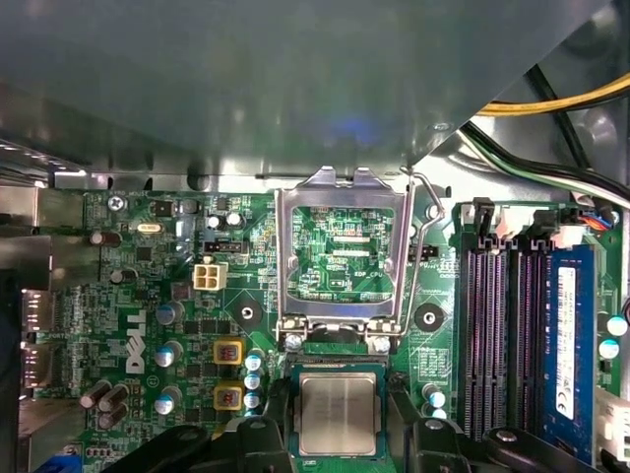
Question: The point at (143, 384): more than 3 inches from the lens or not?
(A) No
(B) Yes
Answer: B

Question: What's the length of the vector from the point at (227, 440) to the point at (565, 264)?
(A) 8.9 inches
(B) 5.1 inches
Answer: B

Question: For the point at (543, 224) and the point at (227, 440), which is farther from the camera?
(A) the point at (543, 224)
(B) the point at (227, 440)
Answer: A

Question: Which one's further back, the point at (397, 365) or the point at (413, 448)?
(A) the point at (397, 365)
(B) the point at (413, 448)
Answer: A

Question: What distance separates the point at (565, 264) from the camera?
(A) 5.6 inches
(B) 2.4 inches
(C) 3.7 inches
Answer: A

Question: Say how far the point at (413, 448) is from the point at (143, 284).
(A) 15.9 inches
(B) 8.7 inches
(C) 4.7 inches
(D) 29.0 inches
Answer: C

Question: How far off is the point at (143, 284) from whoever took this picture?
(A) 11.6 inches
(B) 6.4 inches
Answer: B

